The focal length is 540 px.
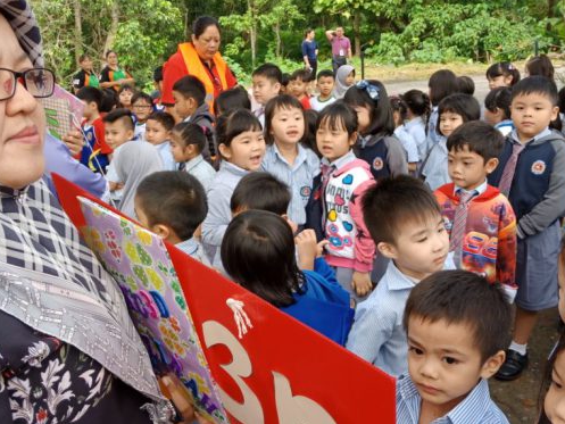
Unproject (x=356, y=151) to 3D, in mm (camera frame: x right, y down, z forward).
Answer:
(526, -428, 3823)

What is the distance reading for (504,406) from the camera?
2901 millimetres

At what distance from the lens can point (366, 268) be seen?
9.85ft

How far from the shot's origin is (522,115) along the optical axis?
315cm

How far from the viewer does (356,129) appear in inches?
130

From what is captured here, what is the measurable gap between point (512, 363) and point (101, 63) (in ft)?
49.9

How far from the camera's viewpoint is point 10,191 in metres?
1.17

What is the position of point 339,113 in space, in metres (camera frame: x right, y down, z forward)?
(0.34, -0.60, 3.26)

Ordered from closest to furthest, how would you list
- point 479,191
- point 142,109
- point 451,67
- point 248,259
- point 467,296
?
point 467,296 < point 248,259 < point 479,191 < point 142,109 < point 451,67

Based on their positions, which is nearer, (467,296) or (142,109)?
(467,296)

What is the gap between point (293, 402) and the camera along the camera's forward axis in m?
1.21

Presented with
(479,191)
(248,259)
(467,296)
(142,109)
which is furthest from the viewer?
(142,109)

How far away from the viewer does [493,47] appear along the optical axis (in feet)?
57.6

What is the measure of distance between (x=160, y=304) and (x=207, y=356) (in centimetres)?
19

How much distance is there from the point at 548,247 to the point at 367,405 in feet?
8.31

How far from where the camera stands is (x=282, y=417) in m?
1.28

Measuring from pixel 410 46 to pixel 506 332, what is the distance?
63.4 ft

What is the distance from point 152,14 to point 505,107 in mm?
13338

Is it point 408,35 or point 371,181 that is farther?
point 408,35

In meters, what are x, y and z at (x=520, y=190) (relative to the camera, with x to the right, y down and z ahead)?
(1.40, -0.13, 3.14)

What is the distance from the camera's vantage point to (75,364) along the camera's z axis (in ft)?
3.63

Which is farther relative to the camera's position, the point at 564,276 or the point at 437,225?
the point at 437,225

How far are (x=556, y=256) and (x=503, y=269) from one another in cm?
44
